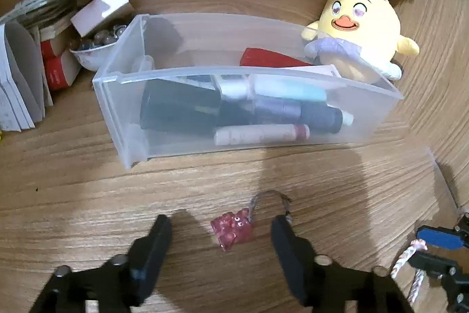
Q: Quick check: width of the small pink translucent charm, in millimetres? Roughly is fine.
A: About 22 millimetres, judging by the image.
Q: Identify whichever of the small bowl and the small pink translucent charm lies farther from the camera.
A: That would be the small bowl.
